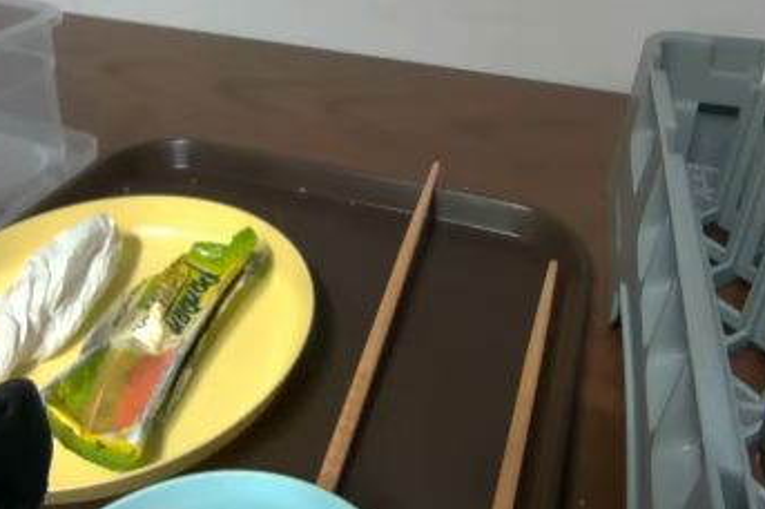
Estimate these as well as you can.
How wide is the snack wrapper at (112, 394) from the gripper's point of view? In centimetres, please. Use a full sentence.
Measured across, the snack wrapper at (112, 394) comes to 4.6 cm.
